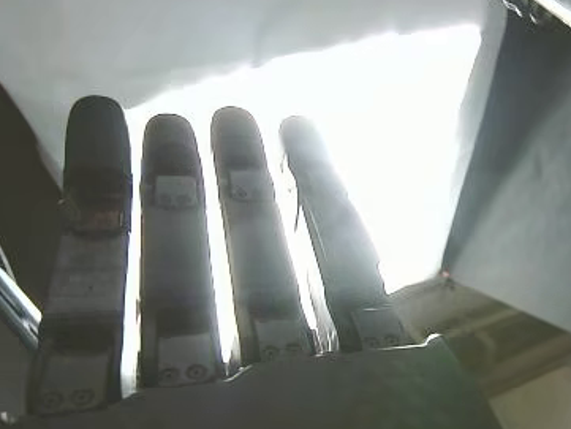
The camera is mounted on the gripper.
Given pixel <304, 46> and pixel <160, 2>, the farther one from the lens is pixel <304, 46>.
As far as I can tell, pixel <38, 24> is 50.6 cm from the camera.
The distance from the camera to pixel <500, 269> is 98.9 cm.
Measured from the camera, pixel <543, 138> is 82.4 cm away.
The 3D distance between pixel <546, 209> and pixel <543, 138> comes to 13.0 cm.
